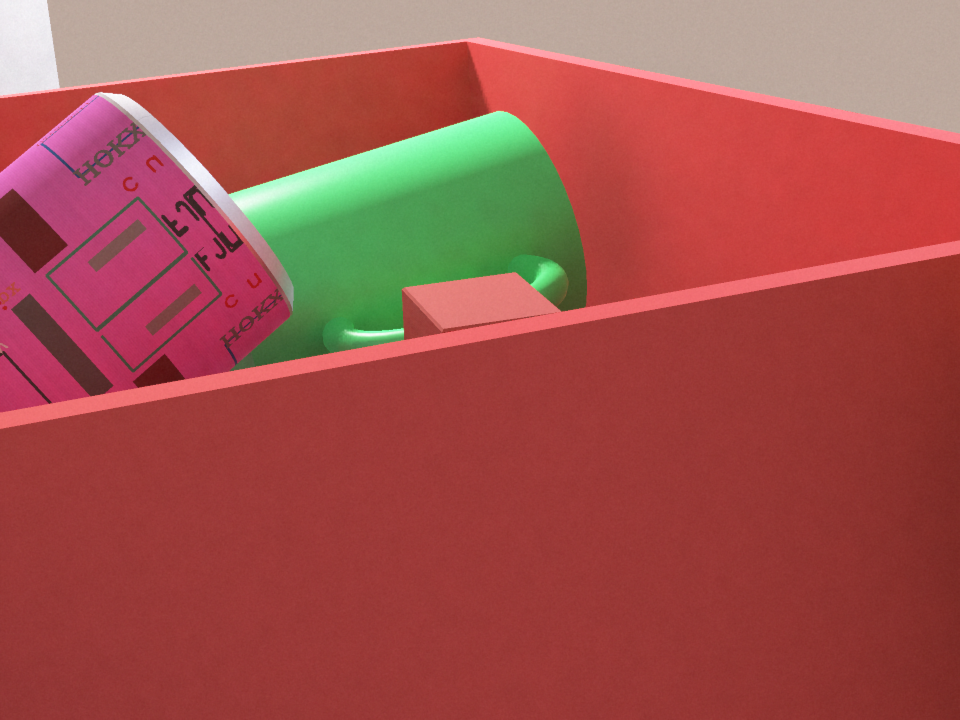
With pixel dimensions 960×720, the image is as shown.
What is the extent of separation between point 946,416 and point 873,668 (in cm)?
4.7

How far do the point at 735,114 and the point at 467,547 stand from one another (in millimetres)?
241

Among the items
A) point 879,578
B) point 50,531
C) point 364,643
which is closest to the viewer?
point 50,531

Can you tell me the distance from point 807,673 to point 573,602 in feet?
0.162

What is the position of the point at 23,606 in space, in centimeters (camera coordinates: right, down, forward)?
(-6.5, 3.5, 25.0)

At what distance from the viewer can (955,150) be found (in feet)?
1.284

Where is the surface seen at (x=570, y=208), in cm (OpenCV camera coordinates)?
(2.7, -4.6, 53.0)

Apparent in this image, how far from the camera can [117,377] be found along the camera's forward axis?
16.14 inches

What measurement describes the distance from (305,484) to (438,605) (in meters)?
0.031

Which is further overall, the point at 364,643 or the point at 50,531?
the point at 364,643

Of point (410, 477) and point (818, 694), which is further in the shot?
point (818, 694)

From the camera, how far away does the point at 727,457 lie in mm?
288

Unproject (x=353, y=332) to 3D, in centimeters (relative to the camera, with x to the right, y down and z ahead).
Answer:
(-3.6, -0.8, 49.1)

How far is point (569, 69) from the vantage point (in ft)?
1.911

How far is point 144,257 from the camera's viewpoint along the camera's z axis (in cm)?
40.6

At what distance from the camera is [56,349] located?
40.2cm

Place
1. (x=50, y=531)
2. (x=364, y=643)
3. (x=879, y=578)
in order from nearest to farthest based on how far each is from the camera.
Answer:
(x=50, y=531), (x=364, y=643), (x=879, y=578)

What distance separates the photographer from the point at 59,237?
405mm

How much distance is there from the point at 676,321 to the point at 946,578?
7.6 centimetres

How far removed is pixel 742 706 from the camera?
0.301 m

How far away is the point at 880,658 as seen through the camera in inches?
12.20

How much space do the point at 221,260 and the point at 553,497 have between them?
0.526ft

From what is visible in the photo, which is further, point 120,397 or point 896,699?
point 896,699
